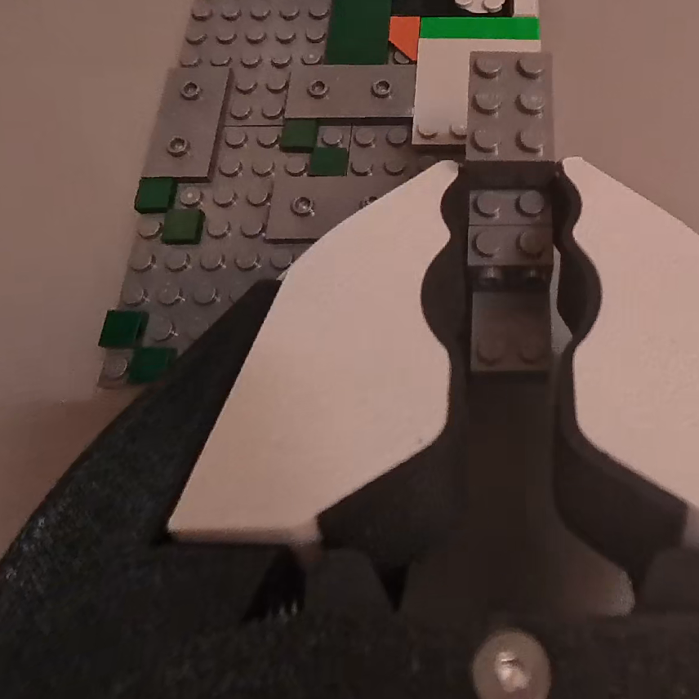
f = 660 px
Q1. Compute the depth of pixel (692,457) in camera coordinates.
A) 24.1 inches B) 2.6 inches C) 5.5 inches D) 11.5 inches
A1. B

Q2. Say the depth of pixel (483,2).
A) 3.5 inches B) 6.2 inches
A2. B

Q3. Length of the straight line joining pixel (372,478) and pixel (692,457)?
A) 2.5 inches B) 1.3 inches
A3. B

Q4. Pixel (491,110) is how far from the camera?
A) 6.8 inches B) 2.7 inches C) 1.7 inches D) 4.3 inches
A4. D

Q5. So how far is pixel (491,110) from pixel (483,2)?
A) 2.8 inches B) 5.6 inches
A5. A

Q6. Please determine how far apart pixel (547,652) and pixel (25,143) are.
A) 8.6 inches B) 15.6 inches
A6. A

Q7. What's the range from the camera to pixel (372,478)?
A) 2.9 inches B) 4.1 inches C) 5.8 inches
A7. A

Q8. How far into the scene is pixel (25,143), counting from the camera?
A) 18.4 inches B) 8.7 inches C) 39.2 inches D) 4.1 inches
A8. B

